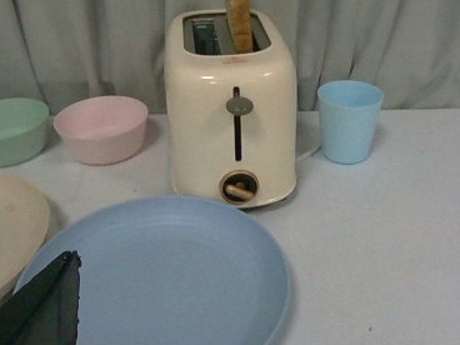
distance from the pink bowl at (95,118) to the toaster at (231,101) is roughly 29.0 centimeters
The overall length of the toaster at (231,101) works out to 18.6 centimeters.
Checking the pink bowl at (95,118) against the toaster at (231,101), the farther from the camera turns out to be the pink bowl.
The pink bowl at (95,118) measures 11.1 centimeters across.
